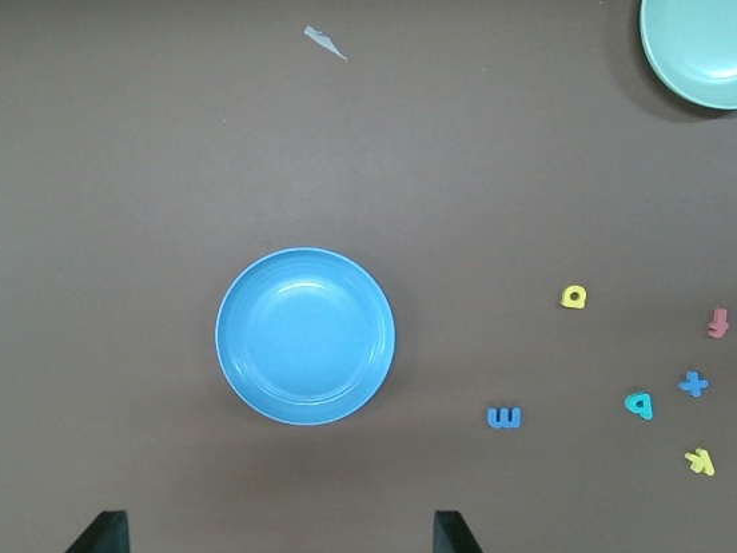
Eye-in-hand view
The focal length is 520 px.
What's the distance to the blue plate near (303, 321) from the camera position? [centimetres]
Somewhere near 59 cm.
